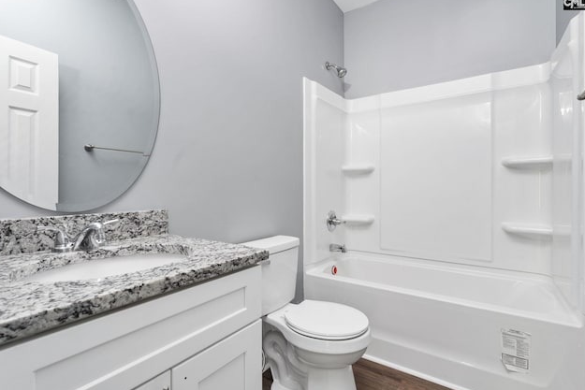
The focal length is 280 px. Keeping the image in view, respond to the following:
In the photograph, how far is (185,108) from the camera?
1.29 meters

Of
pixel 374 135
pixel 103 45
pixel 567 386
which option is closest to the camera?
pixel 103 45

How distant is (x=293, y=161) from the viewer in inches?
77.7

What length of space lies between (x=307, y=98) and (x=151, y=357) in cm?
187

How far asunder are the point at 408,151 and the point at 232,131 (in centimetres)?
148

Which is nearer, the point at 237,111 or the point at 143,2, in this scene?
the point at 143,2

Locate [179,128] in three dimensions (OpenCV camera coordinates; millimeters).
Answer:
(-510, -299, 1265)

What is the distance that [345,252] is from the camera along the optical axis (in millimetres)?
2442

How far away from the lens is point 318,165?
2.17 meters

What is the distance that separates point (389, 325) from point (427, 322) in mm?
224

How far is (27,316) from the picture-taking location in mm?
448

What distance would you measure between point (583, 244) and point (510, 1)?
5.58 ft

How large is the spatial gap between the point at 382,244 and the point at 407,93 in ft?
4.15

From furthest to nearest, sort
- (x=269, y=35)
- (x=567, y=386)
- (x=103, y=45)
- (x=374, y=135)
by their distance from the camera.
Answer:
(x=374, y=135)
(x=269, y=35)
(x=567, y=386)
(x=103, y=45)

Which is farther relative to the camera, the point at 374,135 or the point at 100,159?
the point at 374,135

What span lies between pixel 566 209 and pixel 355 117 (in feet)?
5.21

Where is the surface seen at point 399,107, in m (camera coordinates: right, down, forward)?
(0.88, -0.73, 2.33)

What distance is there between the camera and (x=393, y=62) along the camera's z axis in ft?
7.87

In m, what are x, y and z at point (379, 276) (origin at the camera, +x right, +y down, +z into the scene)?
(0.72, 0.67, 2.31)

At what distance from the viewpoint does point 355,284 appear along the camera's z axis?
1829mm

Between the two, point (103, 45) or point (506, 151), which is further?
point (506, 151)

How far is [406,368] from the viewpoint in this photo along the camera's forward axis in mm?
1701

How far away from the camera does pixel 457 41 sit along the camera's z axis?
7.00ft
